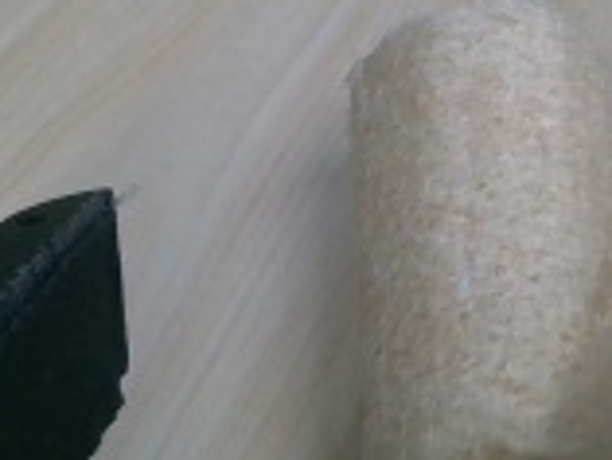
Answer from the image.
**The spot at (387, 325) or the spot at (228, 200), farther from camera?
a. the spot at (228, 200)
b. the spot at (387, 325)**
a. the spot at (228, 200)

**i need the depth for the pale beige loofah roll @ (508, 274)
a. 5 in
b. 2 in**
a. 5 in

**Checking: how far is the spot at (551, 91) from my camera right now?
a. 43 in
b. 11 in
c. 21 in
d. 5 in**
d. 5 in

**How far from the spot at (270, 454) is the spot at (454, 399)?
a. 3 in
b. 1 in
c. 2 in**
c. 2 in

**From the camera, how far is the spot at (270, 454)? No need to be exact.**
6 in

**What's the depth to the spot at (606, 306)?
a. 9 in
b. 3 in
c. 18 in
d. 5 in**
d. 5 in

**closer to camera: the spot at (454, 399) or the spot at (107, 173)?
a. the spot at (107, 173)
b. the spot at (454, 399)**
b. the spot at (454, 399)

